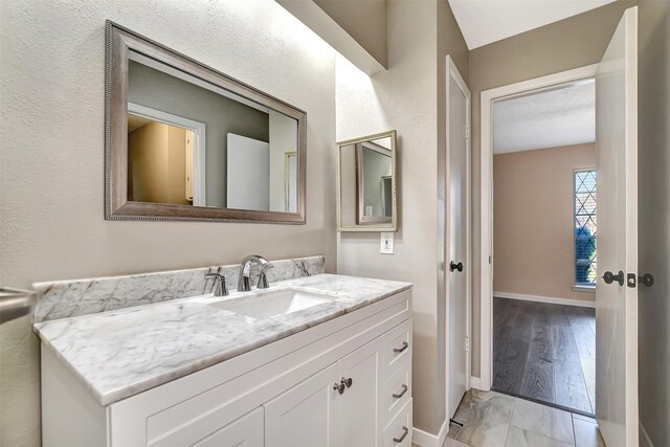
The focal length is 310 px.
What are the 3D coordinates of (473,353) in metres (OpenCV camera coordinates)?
(1.03, 0.97, 2.31)

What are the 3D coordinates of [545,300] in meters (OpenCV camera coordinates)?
(3.27, 1.20, 4.80)

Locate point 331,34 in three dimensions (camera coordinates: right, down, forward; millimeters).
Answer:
(-17, -902, 1474)

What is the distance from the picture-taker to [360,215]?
1.88 metres

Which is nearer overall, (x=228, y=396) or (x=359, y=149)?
(x=228, y=396)

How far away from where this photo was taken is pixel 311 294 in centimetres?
136

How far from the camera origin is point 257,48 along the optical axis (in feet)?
4.93

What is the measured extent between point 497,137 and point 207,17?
4.19m

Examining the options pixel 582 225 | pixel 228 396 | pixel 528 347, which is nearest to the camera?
pixel 228 396

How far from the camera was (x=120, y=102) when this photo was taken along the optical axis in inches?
40.6

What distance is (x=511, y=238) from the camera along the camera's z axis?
510cm

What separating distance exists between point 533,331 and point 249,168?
11.8ft

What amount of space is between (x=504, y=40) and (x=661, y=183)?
1.40m

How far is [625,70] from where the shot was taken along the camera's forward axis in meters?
1.32

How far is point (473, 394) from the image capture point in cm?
221

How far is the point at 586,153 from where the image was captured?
457cm

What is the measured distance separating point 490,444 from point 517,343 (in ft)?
5.59

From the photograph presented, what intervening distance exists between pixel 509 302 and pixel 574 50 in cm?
388

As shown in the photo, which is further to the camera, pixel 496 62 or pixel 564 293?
pixel 564 293

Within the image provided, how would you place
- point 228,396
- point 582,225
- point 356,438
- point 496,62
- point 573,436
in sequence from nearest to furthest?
point 228,396, point 356,438, point 573,436, point 496,62, point 582,225

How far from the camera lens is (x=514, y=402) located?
2064 millimetres

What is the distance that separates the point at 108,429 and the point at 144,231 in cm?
73

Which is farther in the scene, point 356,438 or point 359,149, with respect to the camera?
point 359,149
